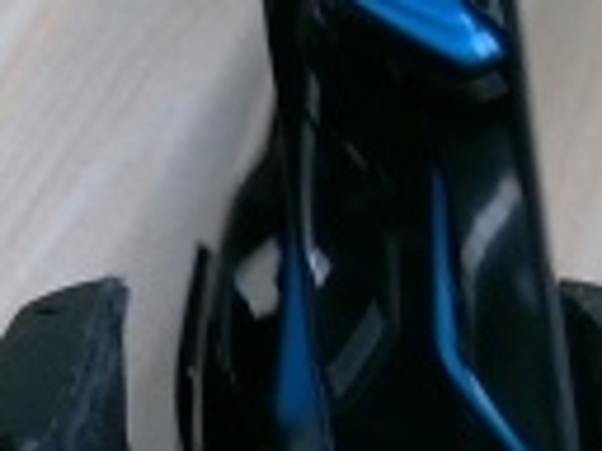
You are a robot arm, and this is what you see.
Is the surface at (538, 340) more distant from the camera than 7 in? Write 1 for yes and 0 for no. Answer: 0
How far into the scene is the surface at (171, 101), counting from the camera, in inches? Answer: Looks like 6.9 in.
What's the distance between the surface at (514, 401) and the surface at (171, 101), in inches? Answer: Straight line: 4.5 in.
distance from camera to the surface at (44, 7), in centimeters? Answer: It's 18.8 cm away.
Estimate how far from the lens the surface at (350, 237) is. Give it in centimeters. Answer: I'd estimate 8.0 cm.
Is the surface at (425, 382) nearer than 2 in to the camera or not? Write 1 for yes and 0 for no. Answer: 0
